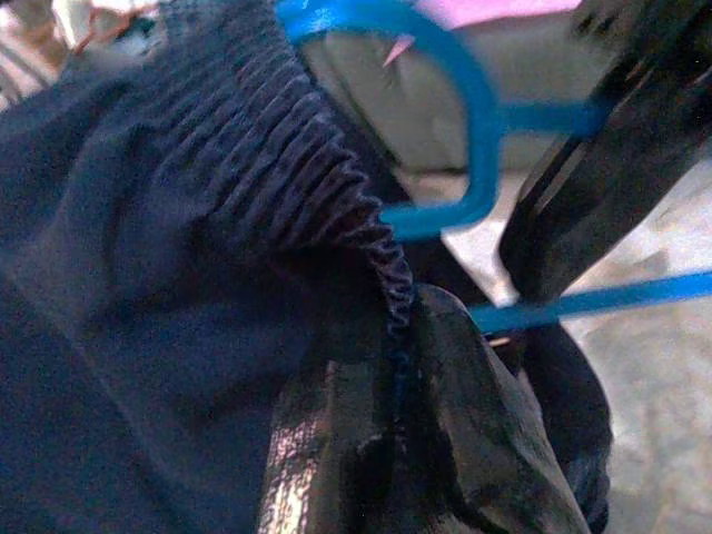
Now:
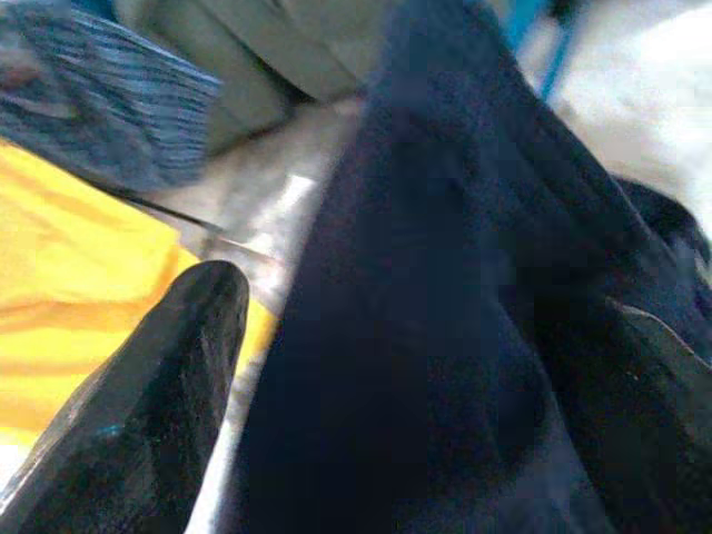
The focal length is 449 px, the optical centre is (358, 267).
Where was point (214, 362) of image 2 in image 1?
on the gripper
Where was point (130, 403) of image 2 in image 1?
on the gripper
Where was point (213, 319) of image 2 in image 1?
on the gripper
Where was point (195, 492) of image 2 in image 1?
on the gripper
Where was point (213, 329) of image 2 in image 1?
on the gripper
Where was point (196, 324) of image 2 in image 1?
on the gripper
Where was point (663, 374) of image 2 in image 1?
on the gripper
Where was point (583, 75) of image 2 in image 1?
[689, 231]
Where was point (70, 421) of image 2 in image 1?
on the gripper
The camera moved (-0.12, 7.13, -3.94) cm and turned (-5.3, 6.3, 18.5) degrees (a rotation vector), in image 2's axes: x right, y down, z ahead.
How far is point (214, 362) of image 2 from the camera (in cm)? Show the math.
In image 1: it moves with the camera, so can't triangulate
Depth ≈ 7.6 cm
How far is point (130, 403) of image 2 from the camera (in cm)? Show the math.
In image 1: it moves with the camera, so can't triangulate
Depth ≈ 5.6 cm
